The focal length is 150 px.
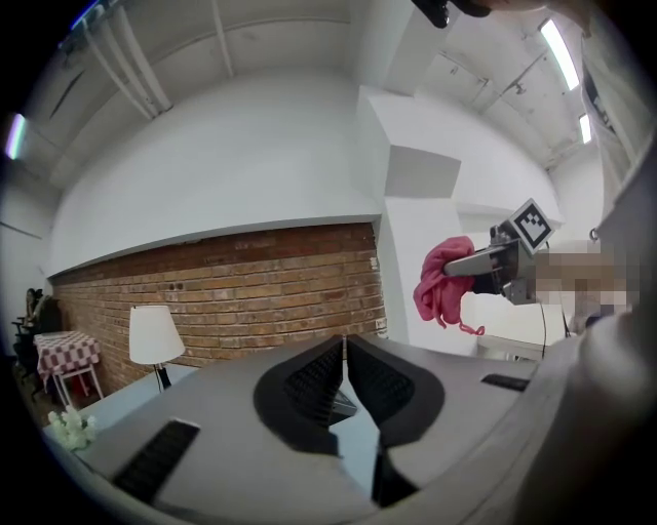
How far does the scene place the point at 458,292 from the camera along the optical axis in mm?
221

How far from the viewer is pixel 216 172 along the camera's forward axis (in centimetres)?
57.9

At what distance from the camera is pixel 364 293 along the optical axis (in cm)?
72.6

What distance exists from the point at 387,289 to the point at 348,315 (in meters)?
0.218

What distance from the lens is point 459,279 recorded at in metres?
0.220

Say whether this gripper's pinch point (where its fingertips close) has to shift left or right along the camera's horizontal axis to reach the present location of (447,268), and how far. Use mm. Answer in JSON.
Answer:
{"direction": "right", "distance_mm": 174}

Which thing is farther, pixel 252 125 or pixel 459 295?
pixel 252 125

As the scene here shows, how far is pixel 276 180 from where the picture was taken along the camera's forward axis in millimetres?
608

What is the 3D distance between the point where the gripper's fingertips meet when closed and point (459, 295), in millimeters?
236

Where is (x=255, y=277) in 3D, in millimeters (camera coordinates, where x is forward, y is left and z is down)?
(672, 369, 81)

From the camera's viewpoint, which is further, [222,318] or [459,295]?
[222,318]

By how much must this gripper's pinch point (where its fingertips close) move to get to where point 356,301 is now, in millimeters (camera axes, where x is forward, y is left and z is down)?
(606, -99, 146)

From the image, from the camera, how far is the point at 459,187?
2.366ft

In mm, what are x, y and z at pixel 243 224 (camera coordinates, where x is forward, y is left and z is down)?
(565, 365, -146)

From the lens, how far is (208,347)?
583mm

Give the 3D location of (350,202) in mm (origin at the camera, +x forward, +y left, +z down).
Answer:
(634, -69, -246)

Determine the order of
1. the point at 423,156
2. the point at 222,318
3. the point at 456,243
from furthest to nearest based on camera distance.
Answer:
the point at 222,318 > the point at 423,156 > the point at 456,243

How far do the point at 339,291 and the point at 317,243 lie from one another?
25.0 centimetres

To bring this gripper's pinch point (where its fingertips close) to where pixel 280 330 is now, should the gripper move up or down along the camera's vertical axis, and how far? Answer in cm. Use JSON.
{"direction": "down", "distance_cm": 27.2}

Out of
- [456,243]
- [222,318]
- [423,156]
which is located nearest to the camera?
[456,243]

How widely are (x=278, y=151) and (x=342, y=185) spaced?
0.360 meters

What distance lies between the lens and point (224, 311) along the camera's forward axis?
62.7cm

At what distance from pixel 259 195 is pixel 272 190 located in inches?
2.39

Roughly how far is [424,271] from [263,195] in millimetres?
643

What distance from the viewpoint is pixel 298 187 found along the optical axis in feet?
2.019

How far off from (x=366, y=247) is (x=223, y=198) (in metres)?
0.709
